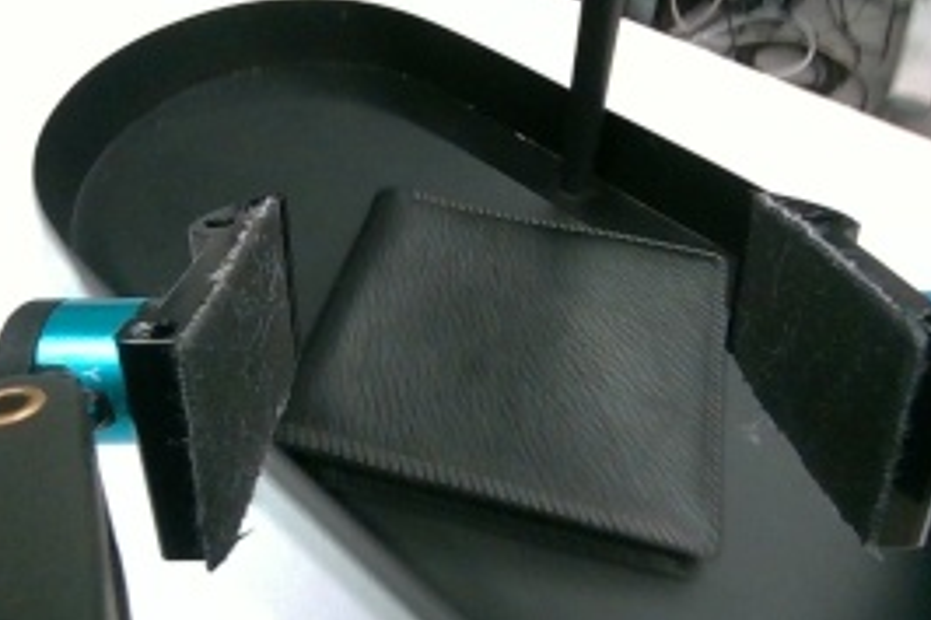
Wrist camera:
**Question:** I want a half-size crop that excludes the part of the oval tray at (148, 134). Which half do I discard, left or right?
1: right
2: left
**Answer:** 2: left

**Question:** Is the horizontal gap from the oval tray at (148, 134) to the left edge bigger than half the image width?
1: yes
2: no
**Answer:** 2: no

